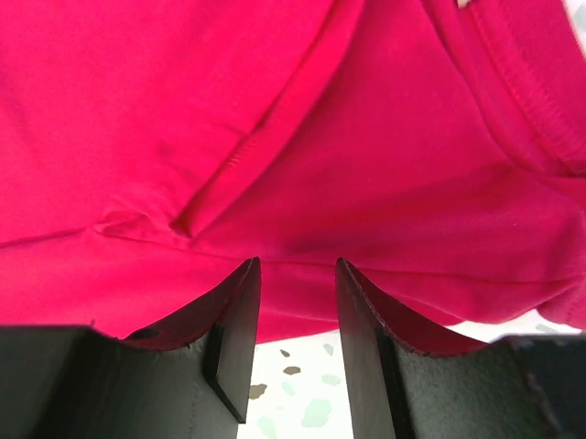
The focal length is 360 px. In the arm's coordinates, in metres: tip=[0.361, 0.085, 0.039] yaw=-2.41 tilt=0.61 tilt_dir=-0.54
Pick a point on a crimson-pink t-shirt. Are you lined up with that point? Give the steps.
Crimson-pink t-shirt: at (186, 137)
Where the gripper would land if it went straight down: (308, 246)
Offset right in the picture ~ -0.058 m
Offset up in the picture ~ 0.051 m
Picture right, in the arm's axes = (cos(yaw), sin(yaw)) = (cos(-2.41), sin(-2.41)) = (-0.744, -0.668)
Picture up, in the arm's axes = (-sin(yaw), cos(yaw)) = (0.668, -0.744)
Move = offset right * picture right + offset up * picture up = -0.058 * (-0.744, -0.668) + 0.051 * (0.668, -0.744) = (0.077, 0.001) m
New position = tip + move = (0.361, 0.085) + (0.077, 0.001) = (0.438, 0.086) m
Length of the move = sqrt(0.077**2 + 0.001**2) = 0.077 m
Lined up (within 0.02 m)? 0.077 >= 0.02, so no
